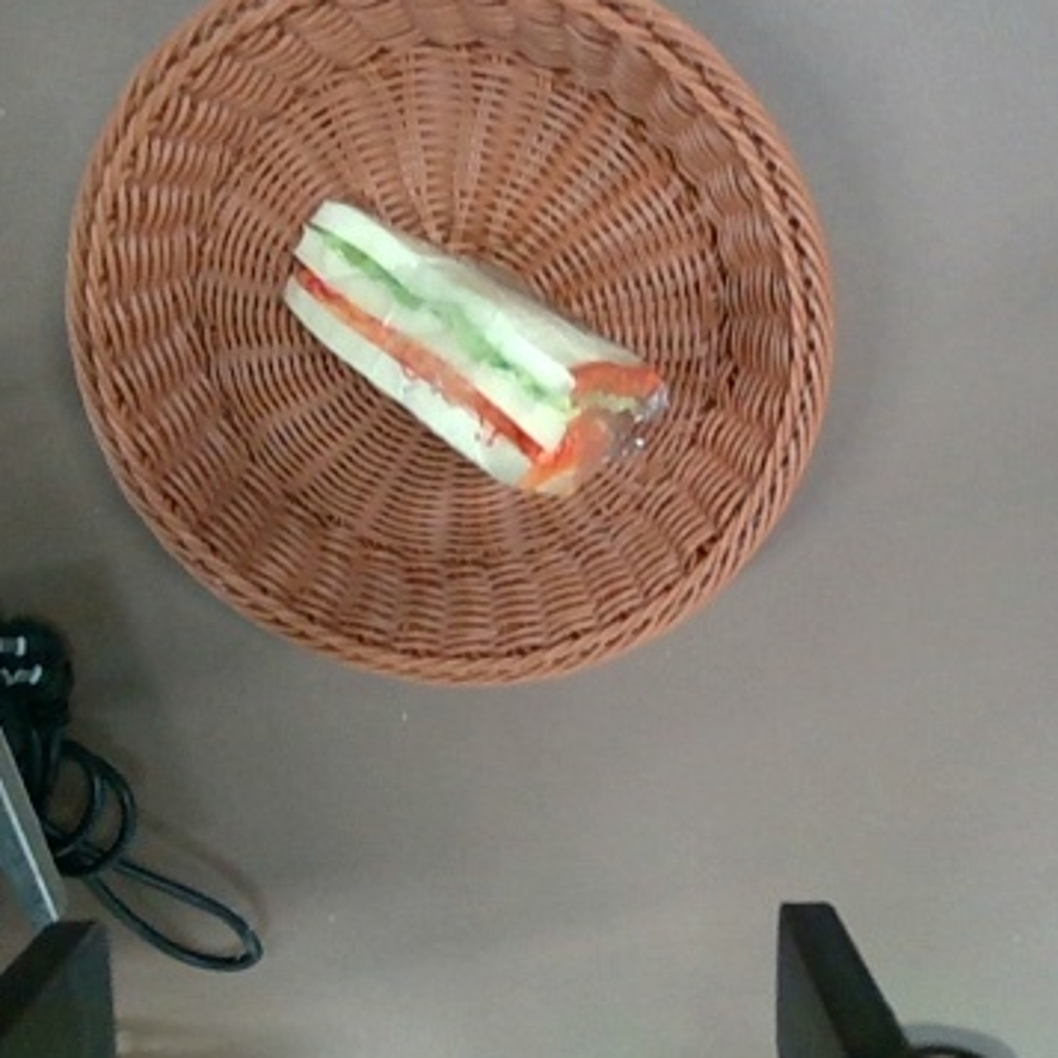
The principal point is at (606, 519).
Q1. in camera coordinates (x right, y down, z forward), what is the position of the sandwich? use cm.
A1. (-4.6, -5.8, 40.1)

